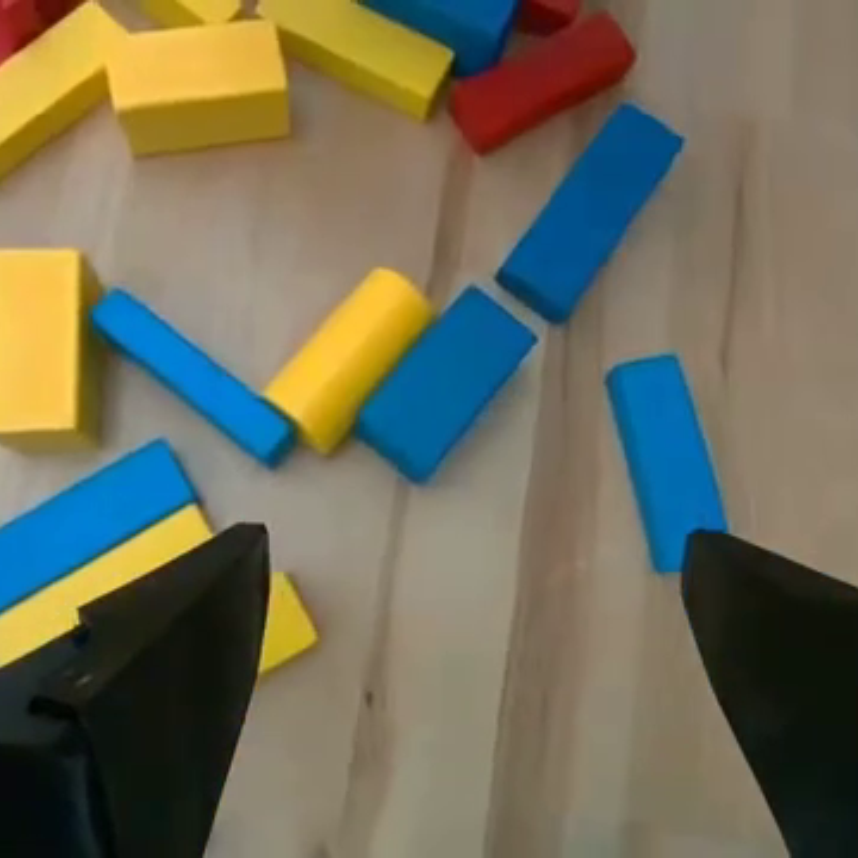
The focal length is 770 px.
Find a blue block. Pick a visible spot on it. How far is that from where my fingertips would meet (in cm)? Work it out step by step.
Where the fingertips would meet: at (476, 571), depth ≈ 11.0 cm
Blue block: at (663, 458), depth ≈ 27.3 cm
Ahead = object depth − fingertip depth = 27.3 − 11.0 = 16.3 cm
Right of the fingertips ≈ 8.2 cm
Down from the fingertips ≈ -1.1 cm
Straight-line distance = √(ahead² + right² + down²) = √(16.3² + 8.2² + (-1.1)²) = 18.3 cm
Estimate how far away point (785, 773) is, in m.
0.083
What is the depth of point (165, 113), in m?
0.269
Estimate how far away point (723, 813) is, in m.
0.265
